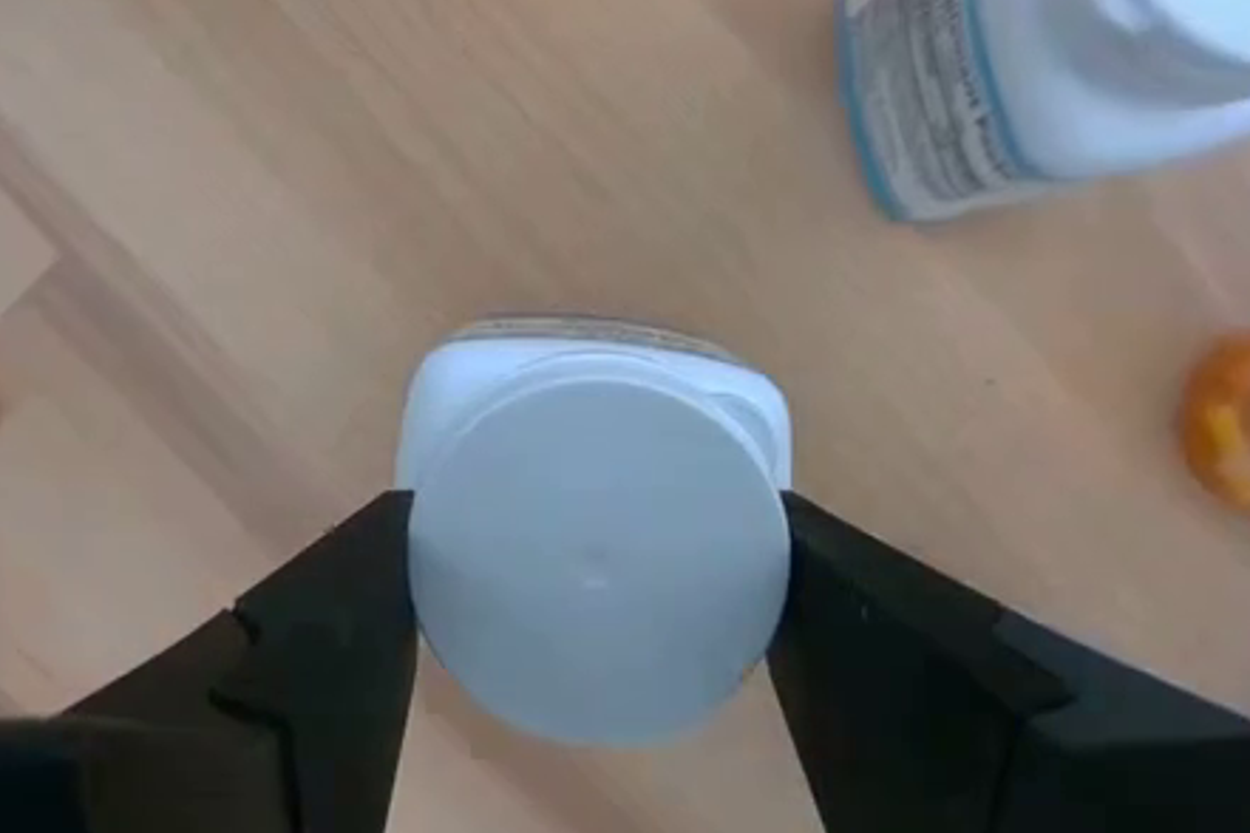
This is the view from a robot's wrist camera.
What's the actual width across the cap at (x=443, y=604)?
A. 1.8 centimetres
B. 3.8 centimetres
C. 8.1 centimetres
B.
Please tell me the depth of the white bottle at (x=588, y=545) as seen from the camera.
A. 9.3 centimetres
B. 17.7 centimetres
A.
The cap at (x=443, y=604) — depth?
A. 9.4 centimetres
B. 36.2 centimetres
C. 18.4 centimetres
A.
